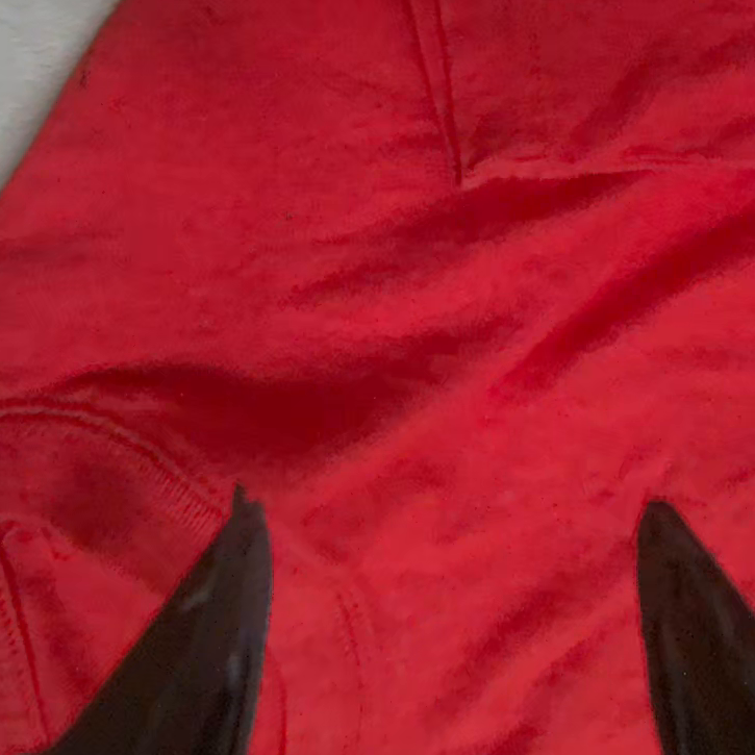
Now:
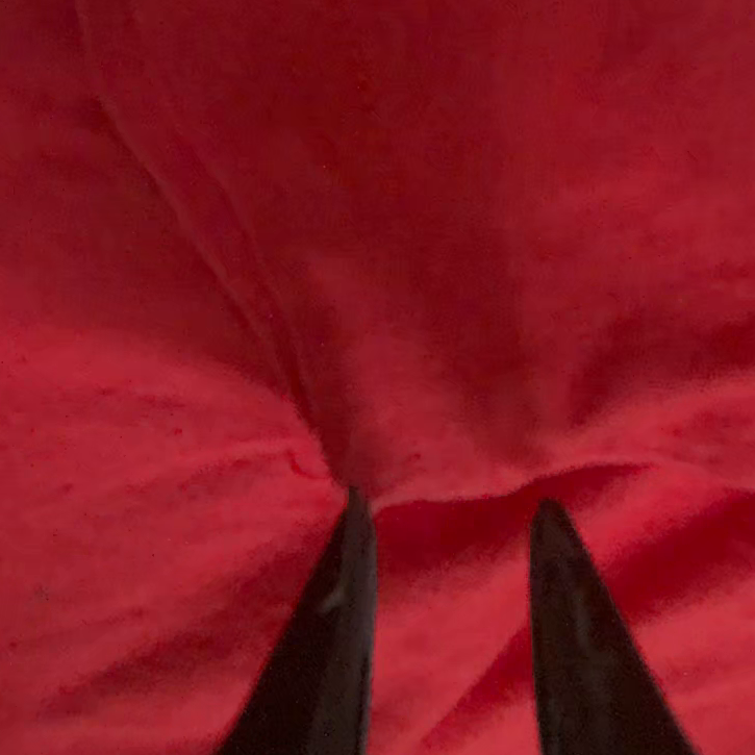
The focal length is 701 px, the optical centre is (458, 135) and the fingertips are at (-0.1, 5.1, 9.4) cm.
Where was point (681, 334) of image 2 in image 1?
[686, 52]
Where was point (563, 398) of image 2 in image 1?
[613, 99]
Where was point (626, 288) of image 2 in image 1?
[653, 20]
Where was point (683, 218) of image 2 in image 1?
out of view
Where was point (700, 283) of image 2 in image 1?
[698, 16]
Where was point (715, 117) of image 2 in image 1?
out of view
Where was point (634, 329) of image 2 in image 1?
[658, 49]
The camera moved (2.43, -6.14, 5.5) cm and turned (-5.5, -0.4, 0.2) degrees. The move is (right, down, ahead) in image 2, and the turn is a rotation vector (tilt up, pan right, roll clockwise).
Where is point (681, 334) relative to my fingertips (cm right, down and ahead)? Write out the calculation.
In image 1: (686, 52)
Lens distortion: small
With the camera's turn undone = (686, 52) rotated by (5.5, 0.4, -0.2) degrees = (695, -18)
Parallax in y = -18 - 334 = -352 px
Pixels from centre = -18 - 135 = -153 px
Depth = (focal length × move down - pixels from centre × move ahead) / parallax = (701 × (-6.14) - (-153) × 5.5) / (-352) = (-4304.14 - (-841.5)) / (-352) = -3462.64 / (-352) = 9.8 cm
Right of the camera ≈ 3.1 cm
Down from the camera ≈ 2.6 cm
Offset = (right, down, depth) - fingertips = (3.1, 2.6, 9.8) - (-0.1, 5.1, 9.4) = (3.2, -2.5, 0.4) cm
Between the fingers? no
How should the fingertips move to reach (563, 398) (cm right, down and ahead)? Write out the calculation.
In image 1: (613, 99)
Lens distortion: small
With the camera's turn undone = (613, 99) rotated by (5.5, 0.4, -0.2) degrees = (619, 30)
Parallax in y = 30 - 398 = -368 px
Pixels from centre = 30 - 135 = -105 px
Depth = (focal length × move down - pixels from centre × move ahead) / parallax = (701 × (-6.14) - (-105) × 5.5) / (-368) = (-4304.14 - (-577.5)) / (-368) = -3726.64 / (-368) = 10.1 cm
Right of the camera ≈ 1.5 cm
Down from the camera ≈ 3.6 cm
Offset = (right, down, depth) - fingertips = (1.5, 3.6, 10.1) - (-0.1, 5.1, 9.4) = (1.6, -1.5, 0.7) cm
Between the fingers? maybe
